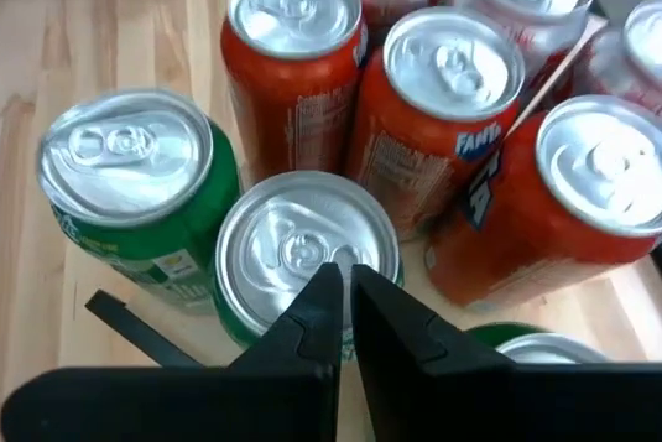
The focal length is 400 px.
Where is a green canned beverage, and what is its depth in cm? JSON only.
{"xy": [137, 175], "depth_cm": 12.7}
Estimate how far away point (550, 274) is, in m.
0.16
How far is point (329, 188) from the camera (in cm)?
12.9
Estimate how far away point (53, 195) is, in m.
0.12
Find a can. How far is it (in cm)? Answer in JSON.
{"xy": [437, 107], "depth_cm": 14.4}
